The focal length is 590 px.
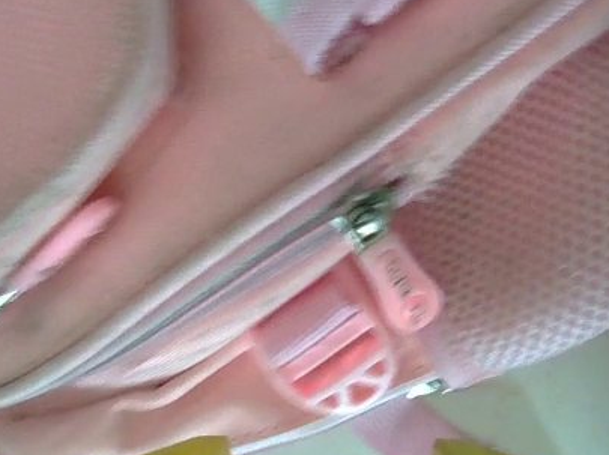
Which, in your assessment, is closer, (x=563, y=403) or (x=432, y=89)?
(x=432, y=89)

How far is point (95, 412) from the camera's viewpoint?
168mm

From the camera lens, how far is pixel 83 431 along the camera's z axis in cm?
16.8

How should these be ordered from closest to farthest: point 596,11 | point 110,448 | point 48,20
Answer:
point 596,11, point 48,20, point 110,448

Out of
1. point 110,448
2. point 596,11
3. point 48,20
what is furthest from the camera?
point 110,448

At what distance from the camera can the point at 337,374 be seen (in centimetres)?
14.4

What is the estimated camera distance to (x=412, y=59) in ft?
0.379

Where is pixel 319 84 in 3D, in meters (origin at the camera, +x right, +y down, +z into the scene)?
(0.003, -0.029, 0.123)

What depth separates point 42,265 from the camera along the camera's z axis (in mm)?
140

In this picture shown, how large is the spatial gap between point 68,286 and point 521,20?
0.118 m

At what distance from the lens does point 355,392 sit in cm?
14.4

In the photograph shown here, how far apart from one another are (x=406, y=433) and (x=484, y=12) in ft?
0.484

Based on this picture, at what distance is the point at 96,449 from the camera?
0.167 m

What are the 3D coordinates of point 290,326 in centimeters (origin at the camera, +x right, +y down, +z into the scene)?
(-0.3, 2.5, 14.5)

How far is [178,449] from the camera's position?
0.278 ft

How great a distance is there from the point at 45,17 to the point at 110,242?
53mm

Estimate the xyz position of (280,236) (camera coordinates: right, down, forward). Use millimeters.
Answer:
(-5, 2, 133)

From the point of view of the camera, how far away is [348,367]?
14.3cm

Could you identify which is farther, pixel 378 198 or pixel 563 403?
pixel 563 403

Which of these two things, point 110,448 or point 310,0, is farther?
point 110,448

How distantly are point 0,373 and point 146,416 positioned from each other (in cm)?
4.0
